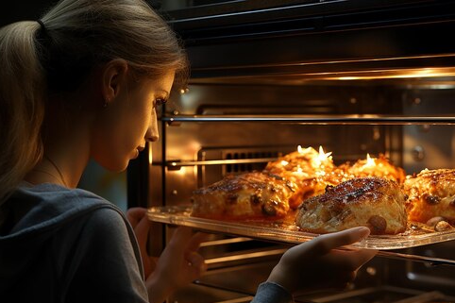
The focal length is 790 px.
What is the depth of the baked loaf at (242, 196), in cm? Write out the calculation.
Edges: (192, 196), (292, 196)
Physical size ≈ 21.6 cm
Apparent size = 292 − 192 = 100 px
Depth = focal length × physical size ÷ apparent size = 790 × 21.6 ÷ 100 = 170.6 cm
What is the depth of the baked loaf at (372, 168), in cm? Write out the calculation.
Edges: (338, 166), (405, 174)
Physical size ≈ 16.0 cm
Apparent size = √((405 − 338)² + (174 − 166)²) = 67 px
Depth = focal length × physical size ÷ apparent size = 790 × 16.0 ÷ 67 = 188.7 cm
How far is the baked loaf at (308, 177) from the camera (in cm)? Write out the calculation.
Edges: (289, 204), (341, 171)
Physical size ≈ 14.6 cm
Apparent size = √((341 − 289)² + (204 − 171)²) = 62 px
Depth = focal length × physical size ÷ apparent size = 790 × 14.6 ÷ 62 = 186.0 cm
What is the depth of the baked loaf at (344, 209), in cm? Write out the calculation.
Edges: (296, 214), (407, 213)
Physical size ≈ 21.2 cm
Apparent size = √((407 − 296)² + (214 − 213)²) = 111 px
Depth = focal length × physical size ÷ apparent size = 790 × 21.2 ÷ 111 = 150.9 cm
